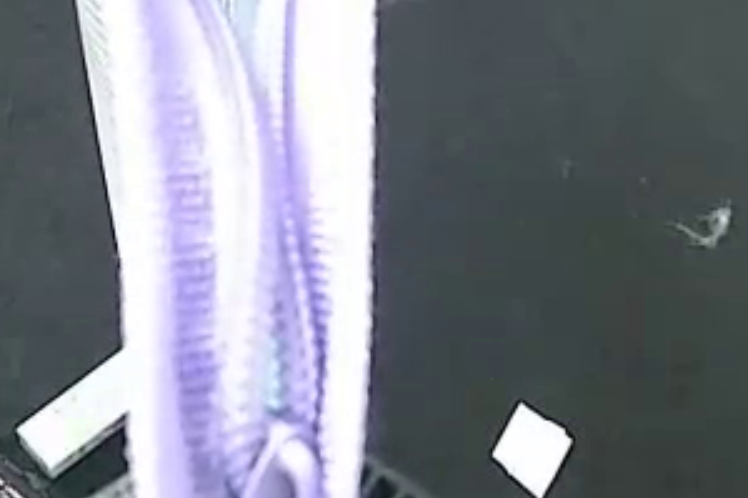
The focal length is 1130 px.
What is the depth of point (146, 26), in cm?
9.8
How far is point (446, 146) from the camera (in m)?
0.394
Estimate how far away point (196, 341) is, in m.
0.105
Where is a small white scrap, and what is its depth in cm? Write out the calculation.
Location: (534, 451)
Edge pixels: (500, 435), (562, 468)
Span in the image = √((562 − 500)² + (468 − 435)²) = 70 px
Actual span ≈ 2.2 cm
Distance = focal length × actual span ÷ span in the image = 1130 × 2.2 ÷ 70 = 35.5 cm
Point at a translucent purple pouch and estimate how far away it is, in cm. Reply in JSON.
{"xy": [223, 73], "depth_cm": 10.5}
